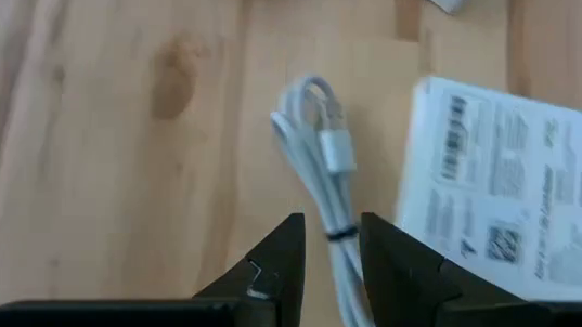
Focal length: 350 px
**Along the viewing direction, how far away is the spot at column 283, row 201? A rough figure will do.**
152 millimetres.

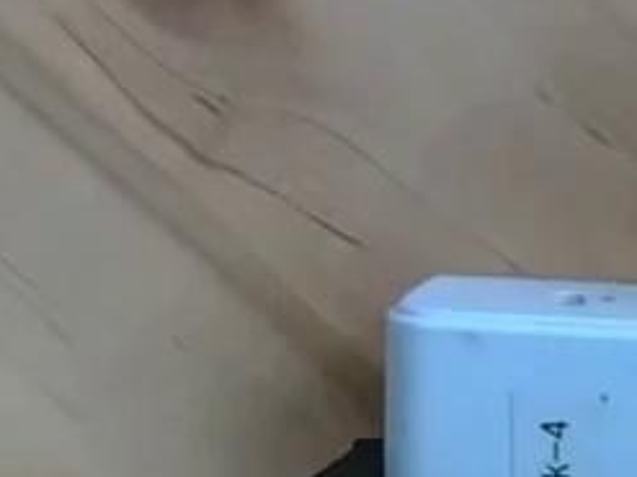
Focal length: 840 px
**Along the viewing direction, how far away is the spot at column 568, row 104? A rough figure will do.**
100 millimetres.

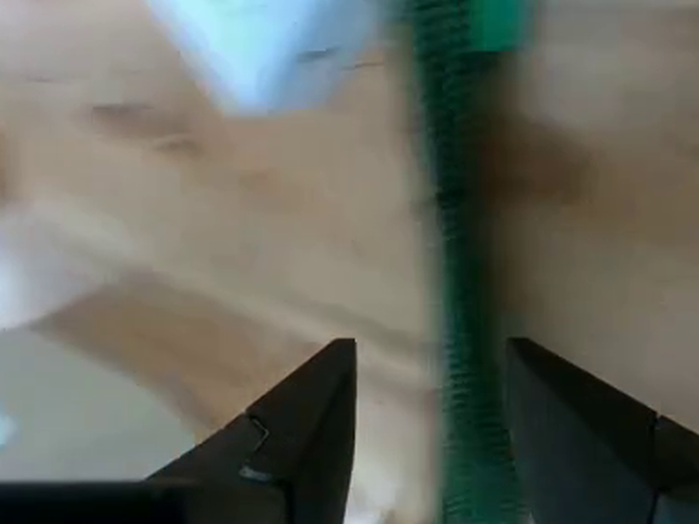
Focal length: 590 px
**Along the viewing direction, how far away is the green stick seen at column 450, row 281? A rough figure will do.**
134 millimetres.

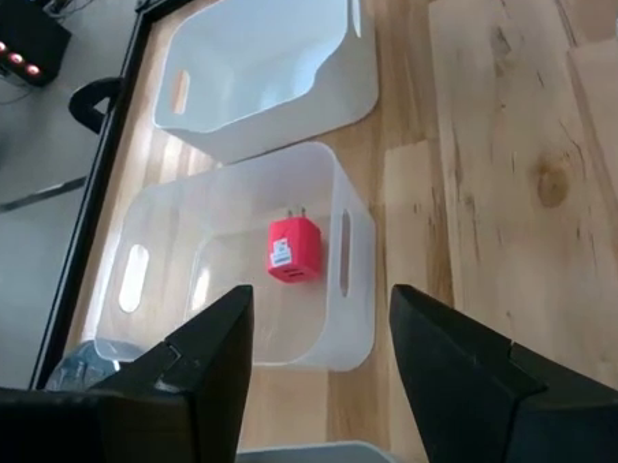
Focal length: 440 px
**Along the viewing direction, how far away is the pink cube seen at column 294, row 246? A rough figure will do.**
321 millimetres.

